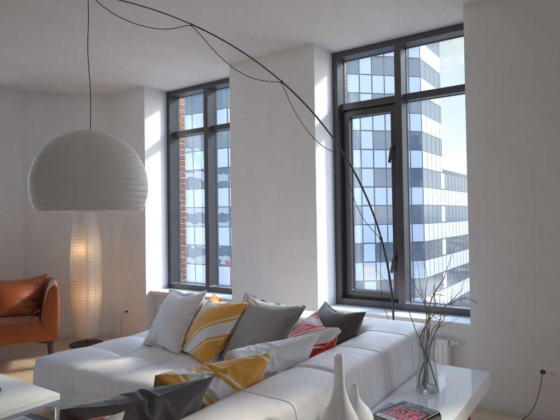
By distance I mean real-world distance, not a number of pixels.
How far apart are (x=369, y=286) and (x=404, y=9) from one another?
240 cm

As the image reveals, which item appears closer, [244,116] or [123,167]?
[123,167]

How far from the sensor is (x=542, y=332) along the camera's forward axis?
3.33 meters

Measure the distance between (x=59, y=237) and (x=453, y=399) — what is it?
5.01 meters

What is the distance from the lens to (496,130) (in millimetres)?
3504

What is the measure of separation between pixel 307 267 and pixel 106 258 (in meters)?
2.88

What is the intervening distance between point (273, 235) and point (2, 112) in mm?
3619

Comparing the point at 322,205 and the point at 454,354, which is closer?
the point at 454,354

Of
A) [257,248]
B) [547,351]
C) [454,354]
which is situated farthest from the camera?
[257,248]

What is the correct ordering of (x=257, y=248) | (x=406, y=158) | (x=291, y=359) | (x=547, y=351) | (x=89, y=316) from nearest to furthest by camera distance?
(x=291, y=359), (x=547, y=351), (x=406, y=158), (x=257, y=248), (x=89, y=316)

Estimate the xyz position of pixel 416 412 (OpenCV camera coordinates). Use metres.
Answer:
(0.60, 0.88, 2.12)

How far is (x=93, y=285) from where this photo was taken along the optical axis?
5.50 meters

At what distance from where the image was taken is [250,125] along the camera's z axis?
4786 millimetres

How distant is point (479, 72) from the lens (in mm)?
3574

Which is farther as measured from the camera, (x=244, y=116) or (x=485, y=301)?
(x=244, y=116)

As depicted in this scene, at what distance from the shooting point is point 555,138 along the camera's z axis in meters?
3.29

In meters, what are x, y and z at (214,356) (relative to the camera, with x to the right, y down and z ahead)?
(-0.45, 1.02, 3.36)

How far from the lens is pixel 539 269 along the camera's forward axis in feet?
11.0

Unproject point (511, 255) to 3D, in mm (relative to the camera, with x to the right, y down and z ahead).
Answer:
(1641, 320, 3444)

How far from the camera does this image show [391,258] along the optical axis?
4432mm

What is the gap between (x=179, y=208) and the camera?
5.99m

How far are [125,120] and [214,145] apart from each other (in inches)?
46.3

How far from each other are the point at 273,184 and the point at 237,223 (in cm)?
58
